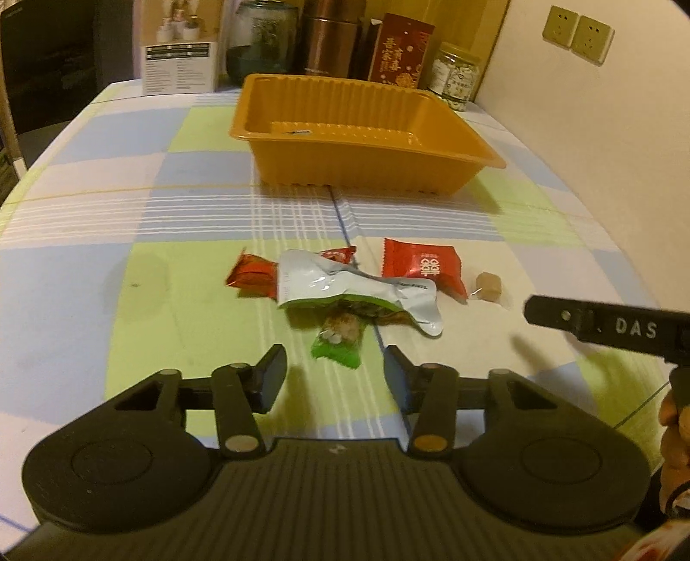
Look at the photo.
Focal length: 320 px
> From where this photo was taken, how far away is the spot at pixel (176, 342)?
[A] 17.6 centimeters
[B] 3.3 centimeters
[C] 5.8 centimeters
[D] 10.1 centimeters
A
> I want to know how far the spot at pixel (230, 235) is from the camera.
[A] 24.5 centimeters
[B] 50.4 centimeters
A
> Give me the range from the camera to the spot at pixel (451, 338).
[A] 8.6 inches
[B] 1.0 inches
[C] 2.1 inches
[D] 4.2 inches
A
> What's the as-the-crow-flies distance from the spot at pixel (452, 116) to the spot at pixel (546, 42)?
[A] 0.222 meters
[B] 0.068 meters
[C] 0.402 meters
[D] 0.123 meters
C
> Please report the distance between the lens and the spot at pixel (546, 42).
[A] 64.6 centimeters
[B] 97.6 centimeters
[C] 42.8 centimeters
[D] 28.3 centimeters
C
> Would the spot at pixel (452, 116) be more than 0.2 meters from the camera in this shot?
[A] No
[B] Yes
B
